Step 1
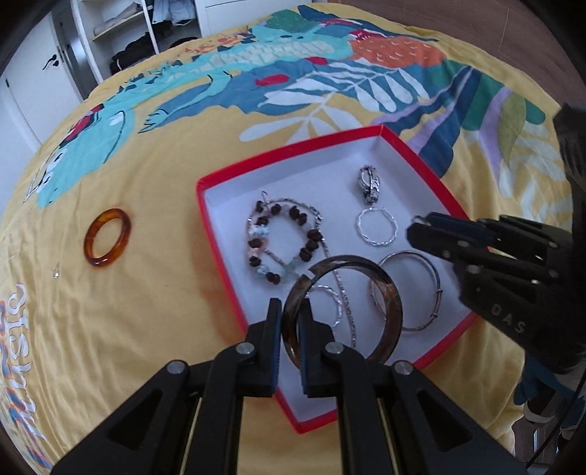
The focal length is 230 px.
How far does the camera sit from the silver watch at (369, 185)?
201 millimetres
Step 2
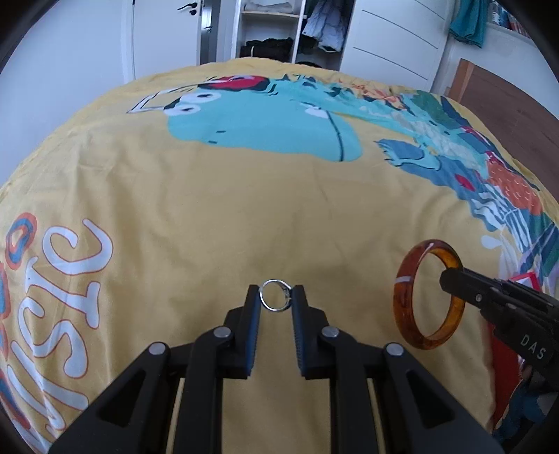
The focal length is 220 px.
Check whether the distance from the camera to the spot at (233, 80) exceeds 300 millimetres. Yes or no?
yes
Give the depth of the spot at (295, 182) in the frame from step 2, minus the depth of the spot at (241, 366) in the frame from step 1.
144 millimetres
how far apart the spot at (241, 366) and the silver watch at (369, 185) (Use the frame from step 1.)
190 millimetres
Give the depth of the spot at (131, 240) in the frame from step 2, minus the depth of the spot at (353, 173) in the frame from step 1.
-66 millimetres
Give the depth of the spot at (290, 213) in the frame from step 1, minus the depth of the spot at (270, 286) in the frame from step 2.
46 millimetres
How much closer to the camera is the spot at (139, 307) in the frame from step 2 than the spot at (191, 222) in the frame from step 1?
74 millimetres
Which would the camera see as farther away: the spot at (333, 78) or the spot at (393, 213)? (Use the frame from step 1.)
the spot at (333, 78)
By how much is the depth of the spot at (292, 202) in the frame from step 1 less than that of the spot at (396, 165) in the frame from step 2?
74 millimetres
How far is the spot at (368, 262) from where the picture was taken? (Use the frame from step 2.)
171 millimetres
